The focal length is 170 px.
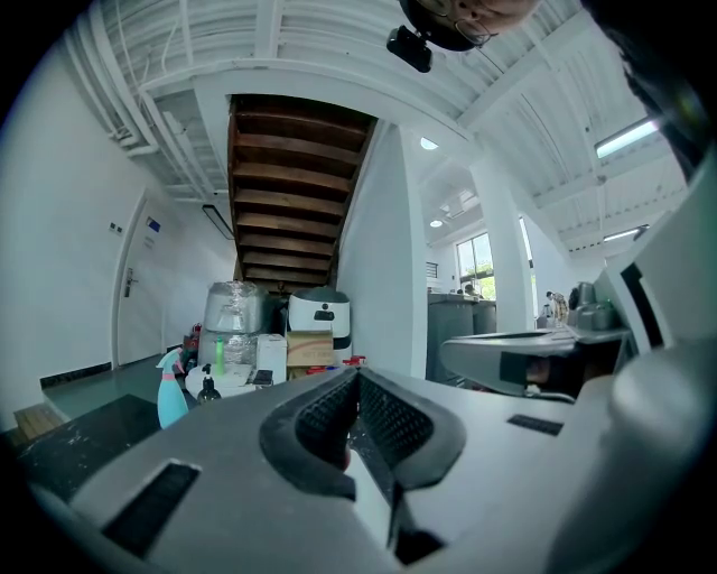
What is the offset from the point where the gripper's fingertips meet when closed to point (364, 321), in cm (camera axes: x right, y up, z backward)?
(3.2, -23.7, -129.3)

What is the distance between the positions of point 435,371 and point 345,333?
760 millimetres

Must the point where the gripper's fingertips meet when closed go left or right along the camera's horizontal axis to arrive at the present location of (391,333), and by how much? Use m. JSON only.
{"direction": "right", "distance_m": 0.179}

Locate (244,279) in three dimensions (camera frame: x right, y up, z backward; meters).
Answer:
(-1.614, 0.098, -2.112)

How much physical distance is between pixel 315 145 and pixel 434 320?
5.737ft

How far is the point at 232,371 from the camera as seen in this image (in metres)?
0.851

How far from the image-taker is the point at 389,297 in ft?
3.423

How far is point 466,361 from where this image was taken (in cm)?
11.2

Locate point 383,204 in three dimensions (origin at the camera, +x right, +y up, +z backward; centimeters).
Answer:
(18.3, 63.4, -122.5)

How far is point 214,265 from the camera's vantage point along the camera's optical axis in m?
3.008

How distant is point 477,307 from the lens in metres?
1.372

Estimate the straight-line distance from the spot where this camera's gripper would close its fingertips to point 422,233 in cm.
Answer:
94.6

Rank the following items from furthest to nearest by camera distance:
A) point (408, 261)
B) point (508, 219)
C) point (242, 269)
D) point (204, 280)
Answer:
point (204, 280)
point (242, 269)
point (508, 219)
point (408, 261)

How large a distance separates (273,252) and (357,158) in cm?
151.5

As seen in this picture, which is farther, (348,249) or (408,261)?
(348,249)

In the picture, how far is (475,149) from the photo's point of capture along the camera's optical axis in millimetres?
1125

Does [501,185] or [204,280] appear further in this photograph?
[204,280]

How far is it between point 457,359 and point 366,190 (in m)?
1.865

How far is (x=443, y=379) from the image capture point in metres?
0.946

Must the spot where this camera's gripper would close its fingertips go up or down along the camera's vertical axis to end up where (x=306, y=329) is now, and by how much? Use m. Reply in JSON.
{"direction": "down", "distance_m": 0.277}

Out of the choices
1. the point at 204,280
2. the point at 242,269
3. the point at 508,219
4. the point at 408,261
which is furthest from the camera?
the point at 204,280

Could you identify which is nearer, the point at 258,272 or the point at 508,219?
the point at 508,219

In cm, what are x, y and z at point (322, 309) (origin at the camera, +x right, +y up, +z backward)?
(-30.1, -18.5, -132.0)

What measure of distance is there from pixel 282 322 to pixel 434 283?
4951 millimetres

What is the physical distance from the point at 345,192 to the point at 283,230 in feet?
2.586

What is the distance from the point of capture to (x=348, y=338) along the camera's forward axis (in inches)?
56.38

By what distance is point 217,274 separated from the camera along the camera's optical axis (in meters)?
3.189
